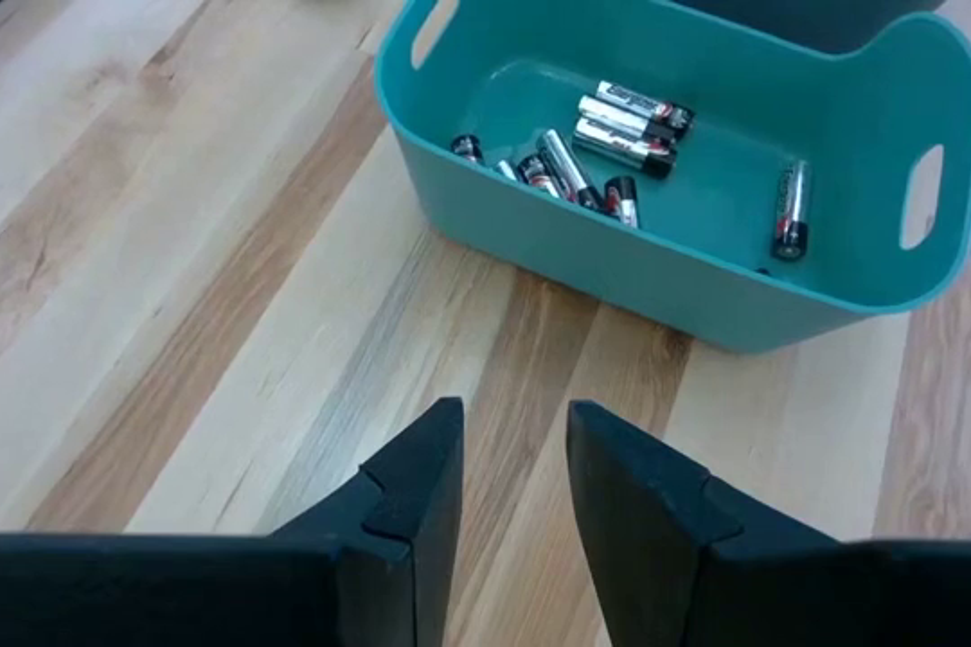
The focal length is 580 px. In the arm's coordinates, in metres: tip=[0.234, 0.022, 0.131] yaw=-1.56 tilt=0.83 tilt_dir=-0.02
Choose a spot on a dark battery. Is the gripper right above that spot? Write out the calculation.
Dark battery: at (470, 144)
Where the gripper would land: (482, 534)
Offset right in the image ≈ -0.006 m
Offset up in the image ≈ 0.169 m
Image right, in the arm's axes = (cos(yaw), sin(yaw)) = (cos(-1.56), sin(-1.56)) = (0.011, -1.000)
Image up, in the arm's axes = (-sin(yaw), cos(yaw)) = (1.000, 0.011)
Move = offset right · image right + offset up · image up = -0.006 · (0.011, -1.000) + 0.169 · (1.000, 0.011) = (0.169, 0.008) m
New position = tip + move = (0.234, 0.022) + (0.169, 0.008) = (0.403, 0.030) m
Distance to move = √(0.169² + 0.008²) = 0.169 m
Lined up (within 0.02 m)? 0.169 ≥ 0.02, so no
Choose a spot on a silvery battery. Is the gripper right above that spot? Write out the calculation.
Silvery battery: at (666, 114)
Where the gripper would land: (482, 534)
Offset right in the image ≈ 0.089 m
Offset up in the image ≈ 0.189 m
Image right, in the arm's axes = (cos(yaw), sin(yaw)) = (cos(-1.56), sin(-1.56)) = (0.011, -1.000)
Image up, in the arm's axes = (-sin(yaw), cos(yaw)) = (1.000, 0.011)
Move = offset right · image right + offset up · image up = 0.089 · (0.011, -1.000) + 0.189 · (1.000, 0.011) = (0.190, -0.087) m
New position = tip + move = (0.234, 0.022) + (0.190, -0.087) = (0.424, -0.065) m
Distance to move = √(0.190² + (-0.087)²) = 0.209 m
Lined up (within 0.02 m)? 0.209 ≥ 0.02, so no
